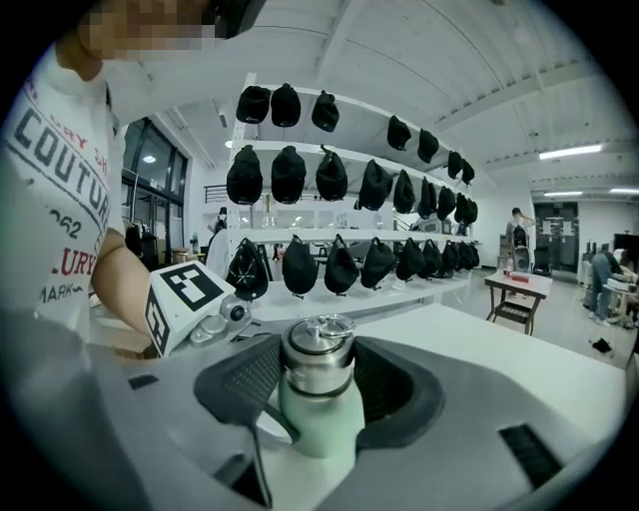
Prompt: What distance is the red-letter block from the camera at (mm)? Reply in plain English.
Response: The camera can't see the red-letter block from here.

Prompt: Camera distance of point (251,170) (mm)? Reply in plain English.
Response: The distance from the camera to point (251,170) is 478 millimeters.

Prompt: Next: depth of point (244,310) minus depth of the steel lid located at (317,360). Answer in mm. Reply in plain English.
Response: The depth gap between the steel lid located at (317,360) and the farther point (244,310) is 58 millimeters.

